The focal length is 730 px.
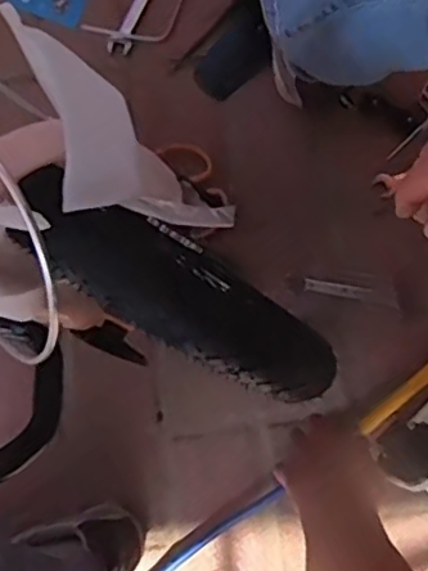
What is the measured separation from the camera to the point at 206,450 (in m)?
0.804

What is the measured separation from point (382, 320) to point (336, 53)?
30.4 centimetres

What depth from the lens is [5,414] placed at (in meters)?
0.835

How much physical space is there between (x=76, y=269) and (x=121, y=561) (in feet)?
1.210

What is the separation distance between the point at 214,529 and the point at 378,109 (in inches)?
18.64

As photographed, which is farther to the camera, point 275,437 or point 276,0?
point 275,437

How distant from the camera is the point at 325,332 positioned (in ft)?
2.593

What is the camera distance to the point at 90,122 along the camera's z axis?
44.4cm

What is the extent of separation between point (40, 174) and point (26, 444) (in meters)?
0.214

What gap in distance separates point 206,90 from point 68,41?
6.40 inches

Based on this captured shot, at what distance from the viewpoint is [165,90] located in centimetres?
80.0

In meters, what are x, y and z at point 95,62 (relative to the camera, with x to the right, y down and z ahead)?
(-0.132, -0.250, 0.795)

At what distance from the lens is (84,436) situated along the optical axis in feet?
2.574

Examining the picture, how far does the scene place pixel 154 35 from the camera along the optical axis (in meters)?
0.813

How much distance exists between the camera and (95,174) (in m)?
0.447

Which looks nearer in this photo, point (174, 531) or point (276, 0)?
point (276, 0)

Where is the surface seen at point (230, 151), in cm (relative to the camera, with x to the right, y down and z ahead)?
(1.9, -15.0, 79.5)

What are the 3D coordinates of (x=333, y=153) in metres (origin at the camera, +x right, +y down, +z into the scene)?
(0.133, -0.148, 0.793)

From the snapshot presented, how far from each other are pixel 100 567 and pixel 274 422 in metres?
0.215

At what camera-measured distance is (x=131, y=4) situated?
31.80 inches
